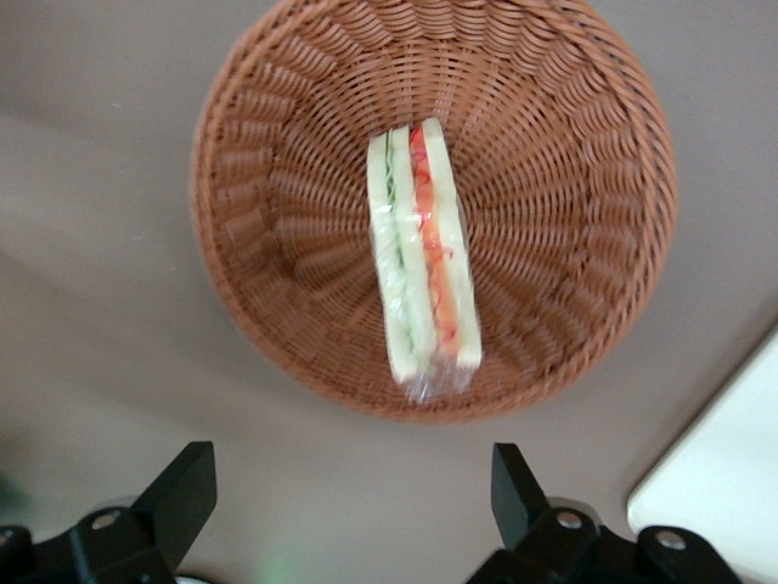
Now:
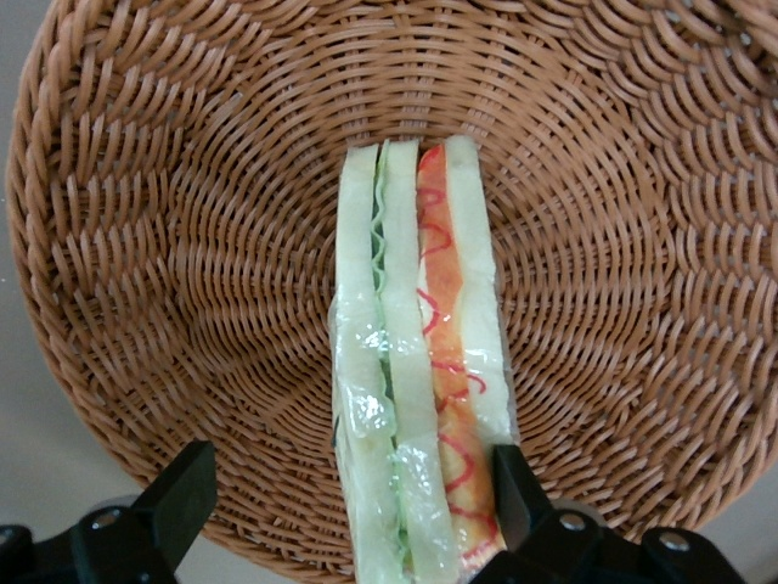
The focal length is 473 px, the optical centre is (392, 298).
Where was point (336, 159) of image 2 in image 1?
[364, 147]
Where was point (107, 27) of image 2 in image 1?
[234, 102]
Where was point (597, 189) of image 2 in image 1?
[525, 130]
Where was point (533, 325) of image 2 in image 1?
[507, 227]
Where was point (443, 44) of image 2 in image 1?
[412, 66]
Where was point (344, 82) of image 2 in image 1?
[360, 100]
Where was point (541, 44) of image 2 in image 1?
[470, 52]
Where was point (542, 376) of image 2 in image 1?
[522, 260]
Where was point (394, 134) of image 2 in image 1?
[395, 124]
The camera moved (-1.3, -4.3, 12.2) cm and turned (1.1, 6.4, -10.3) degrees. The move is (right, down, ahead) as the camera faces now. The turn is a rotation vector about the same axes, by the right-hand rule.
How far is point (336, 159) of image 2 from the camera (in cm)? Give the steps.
Match in image 1: (364, 147)
Lens distortion: small
Corrected for the turn = (364, 147) rotated by (-1.1, -6.4, 10.3) degrees = (338, 148)
Shift in y = 148 - 159 = -11 px
Pixels from centre = 148 - 298 = -150 px
Depth = (focal length · move down - pixels from centre · move ahead) / shift = (473 · (-4.3) - (-150) · 12.2) / (-11) = (-2033.9 - (-1830)) / (-11) = -203.9 / (-11) = 18.5 cm
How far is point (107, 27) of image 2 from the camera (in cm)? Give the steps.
Match in image 1: (234, 102)
Lens distortion: small
Corrected for the turn = (234, 102) rotated by (-1.1, -6.4, 10.3) degrees = (214, 74)
Shift in x = 214 - 107 = 107 px
Pixels from centre = 214 - 392 = -178 px
Depth = (focal length · move right - pixels from centre · move ahead) / shift = (473 · (-1.3) - (-178) · 12.2) / 107 = (-614.9 - (-2171.6)) / 107 = 1556.7 / 107 = 14.5 cm
